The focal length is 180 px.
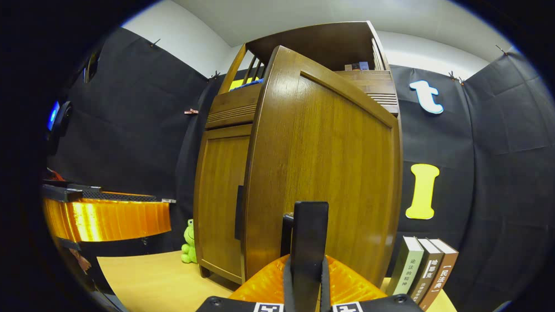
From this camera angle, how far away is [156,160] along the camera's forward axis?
0.913 m

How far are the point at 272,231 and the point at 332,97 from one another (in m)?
0.186

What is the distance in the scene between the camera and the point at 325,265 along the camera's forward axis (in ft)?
0.323

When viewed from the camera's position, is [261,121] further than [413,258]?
No

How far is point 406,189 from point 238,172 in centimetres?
71.4

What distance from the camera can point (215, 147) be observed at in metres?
0.510

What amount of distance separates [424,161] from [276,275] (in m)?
0.860

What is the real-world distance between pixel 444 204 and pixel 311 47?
3.468ft

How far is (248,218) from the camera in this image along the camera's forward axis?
134 mm

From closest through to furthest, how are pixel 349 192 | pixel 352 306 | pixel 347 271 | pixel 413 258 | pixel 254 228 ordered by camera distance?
pixel 352 306 → pixel 347 271 → pixel 254 228 → pixel 349 192 → pixel 413 258

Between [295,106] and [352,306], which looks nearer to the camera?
[352,306]

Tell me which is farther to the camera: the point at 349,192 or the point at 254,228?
the point at 349,192

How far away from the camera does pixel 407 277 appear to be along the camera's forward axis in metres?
0.248

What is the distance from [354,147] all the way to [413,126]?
72.7 centimetres

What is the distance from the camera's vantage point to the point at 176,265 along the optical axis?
544 mm

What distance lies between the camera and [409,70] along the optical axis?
73.7 centimetres

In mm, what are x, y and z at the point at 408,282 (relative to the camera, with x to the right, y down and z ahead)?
(319, 360, 240)

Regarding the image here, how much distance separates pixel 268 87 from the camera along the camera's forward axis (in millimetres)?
158

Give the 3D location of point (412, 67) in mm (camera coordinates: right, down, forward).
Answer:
(849, -733, 795)

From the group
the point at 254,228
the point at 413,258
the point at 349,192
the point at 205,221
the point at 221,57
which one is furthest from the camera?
the point at 221,57

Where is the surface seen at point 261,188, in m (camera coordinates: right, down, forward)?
(-0.014, 0.030, 0.145)

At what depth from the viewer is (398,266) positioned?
0.324 metres

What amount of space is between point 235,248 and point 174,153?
0.904 metres
